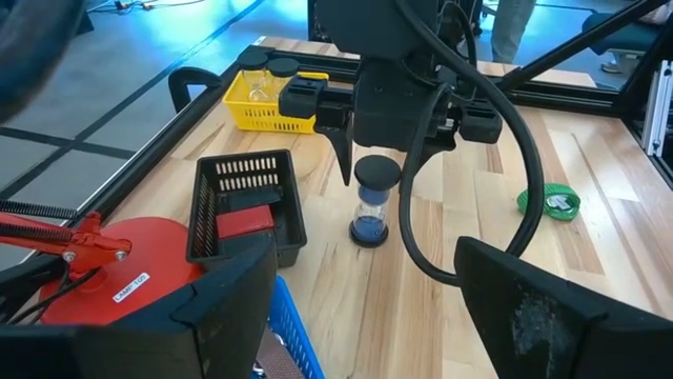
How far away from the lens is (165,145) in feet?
1.66

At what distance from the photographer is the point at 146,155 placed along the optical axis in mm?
481

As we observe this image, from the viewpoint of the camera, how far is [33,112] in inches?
84.32

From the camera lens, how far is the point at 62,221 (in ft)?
0.94

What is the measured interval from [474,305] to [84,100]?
2.86 m

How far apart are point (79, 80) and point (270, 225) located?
2.87m

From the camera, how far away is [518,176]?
0.49 meters

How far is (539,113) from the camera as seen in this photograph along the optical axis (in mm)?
615

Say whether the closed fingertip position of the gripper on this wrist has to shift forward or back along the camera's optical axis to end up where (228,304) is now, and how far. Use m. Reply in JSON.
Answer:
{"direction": "back", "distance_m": 0.040}

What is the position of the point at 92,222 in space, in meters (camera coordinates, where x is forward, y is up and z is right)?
(0.289, -0.026, -0.212)

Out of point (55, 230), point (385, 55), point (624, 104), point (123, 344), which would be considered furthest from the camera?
point (624, 104)

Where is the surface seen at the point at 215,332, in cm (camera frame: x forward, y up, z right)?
(6.4, -2.6, -2.3)

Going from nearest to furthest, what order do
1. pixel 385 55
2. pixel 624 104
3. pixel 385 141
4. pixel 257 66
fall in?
1. pixel 385 55
2. pixel 385 141
3. pixel 257 66
4. pixel 624 104

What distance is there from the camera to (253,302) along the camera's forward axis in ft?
0.27

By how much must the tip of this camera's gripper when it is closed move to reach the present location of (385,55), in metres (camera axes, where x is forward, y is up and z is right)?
(0.072, 0.093, 0.015)

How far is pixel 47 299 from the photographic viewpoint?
0.946ft

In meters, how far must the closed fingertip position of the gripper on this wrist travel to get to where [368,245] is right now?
0.29

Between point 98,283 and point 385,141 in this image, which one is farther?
point 98,283

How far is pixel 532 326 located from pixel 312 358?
207mm

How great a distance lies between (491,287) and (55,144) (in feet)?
8.12

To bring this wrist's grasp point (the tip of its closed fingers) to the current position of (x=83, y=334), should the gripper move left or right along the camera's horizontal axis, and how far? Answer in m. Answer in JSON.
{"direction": "left", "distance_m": 0.037}

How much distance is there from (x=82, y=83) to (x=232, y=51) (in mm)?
1125

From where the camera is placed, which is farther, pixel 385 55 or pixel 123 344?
pixel 385 55

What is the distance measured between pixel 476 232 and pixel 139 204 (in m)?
0.42

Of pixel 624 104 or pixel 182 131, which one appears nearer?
pixel 182 131

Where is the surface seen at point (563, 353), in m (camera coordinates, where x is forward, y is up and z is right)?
(0.063, -0.030, 0.042)

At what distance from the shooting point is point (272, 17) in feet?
11.38
